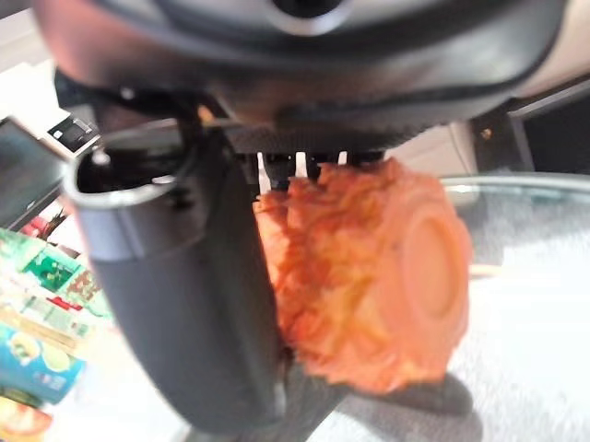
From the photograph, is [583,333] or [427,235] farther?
[583,333]

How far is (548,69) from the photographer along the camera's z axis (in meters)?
0.401

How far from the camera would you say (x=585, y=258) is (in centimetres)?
13.1

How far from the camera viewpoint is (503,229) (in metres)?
0.158

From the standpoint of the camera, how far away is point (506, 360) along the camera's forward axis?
4.90 inches

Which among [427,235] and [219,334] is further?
[427,235]

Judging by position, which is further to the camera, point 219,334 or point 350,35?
point 219,334

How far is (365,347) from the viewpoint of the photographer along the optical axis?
8.3cm

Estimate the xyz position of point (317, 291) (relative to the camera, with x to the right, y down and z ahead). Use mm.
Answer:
(7, 19, 84)

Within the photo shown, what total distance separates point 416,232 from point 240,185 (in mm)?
60

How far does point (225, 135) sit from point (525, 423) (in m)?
0.149

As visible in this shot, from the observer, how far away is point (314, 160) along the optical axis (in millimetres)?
110

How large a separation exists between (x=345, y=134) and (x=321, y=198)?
27 mm

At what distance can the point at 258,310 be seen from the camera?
7.0 cm

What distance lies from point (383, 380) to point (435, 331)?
0.027 m

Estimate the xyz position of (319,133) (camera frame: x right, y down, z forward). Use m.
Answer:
(0.006, -0.024, 0.068)

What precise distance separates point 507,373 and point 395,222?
0.095m

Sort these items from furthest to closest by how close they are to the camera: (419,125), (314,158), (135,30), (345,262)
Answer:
(314,158)
(345,262)
(419,125)
(135,30)

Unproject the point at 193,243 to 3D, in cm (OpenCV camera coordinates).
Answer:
(-1.9, 0.3, 5.4)

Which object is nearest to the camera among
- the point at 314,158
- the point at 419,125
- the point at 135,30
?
the point at 135,30

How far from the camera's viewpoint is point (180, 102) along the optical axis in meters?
0.051

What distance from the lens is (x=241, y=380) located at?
73 millimetres
